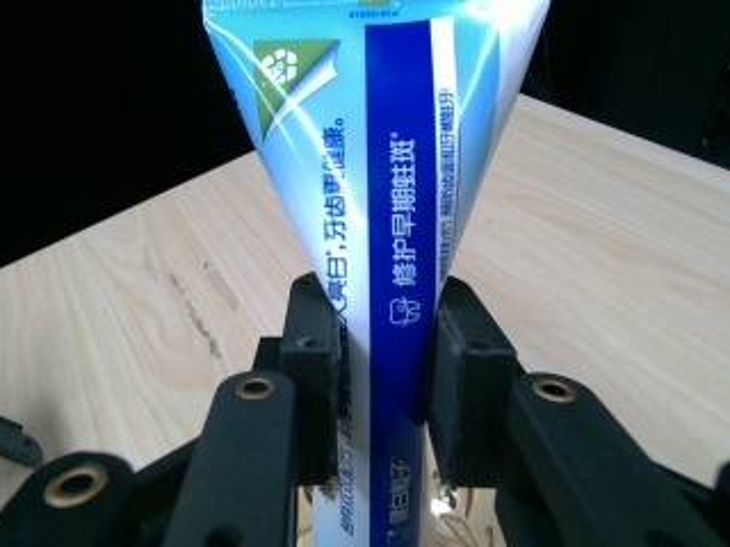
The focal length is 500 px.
How far back from the lens is pixel (x=370, y=272)?
=> roughly 83 mm
Pixel (x=384, y=112) is it farther from camera than pixel (x=53, y=320)?
=> no
Depth reading at pixel (x=352, y=222)?
=> roughly 81 mm
Is pixel (x=635, y=87) nearer the camera than pixel (x=564, y=172) is?
=> no
Is pixel (x=518, y=322) less than 100 mm from the camera?
=> no
